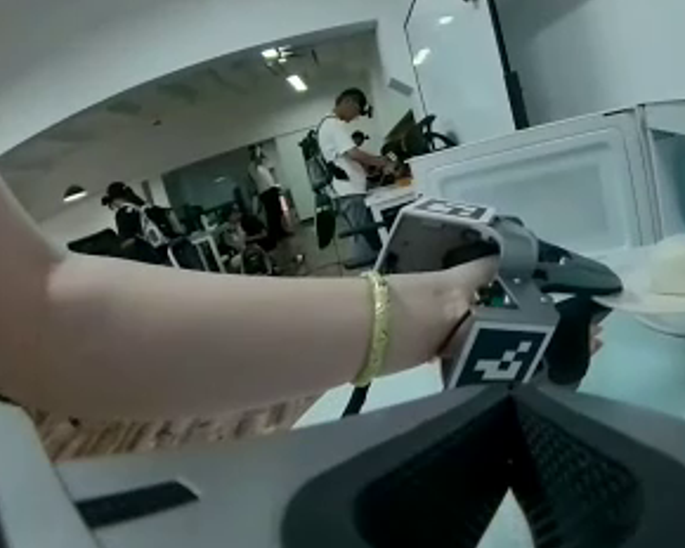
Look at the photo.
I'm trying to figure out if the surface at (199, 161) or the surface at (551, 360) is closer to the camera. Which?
The surface at (551, 360)
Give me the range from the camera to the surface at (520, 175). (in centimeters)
45.1 centimeters
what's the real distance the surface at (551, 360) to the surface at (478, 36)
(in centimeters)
99.9 centimeters
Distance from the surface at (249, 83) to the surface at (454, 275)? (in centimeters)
493.0 centimeters
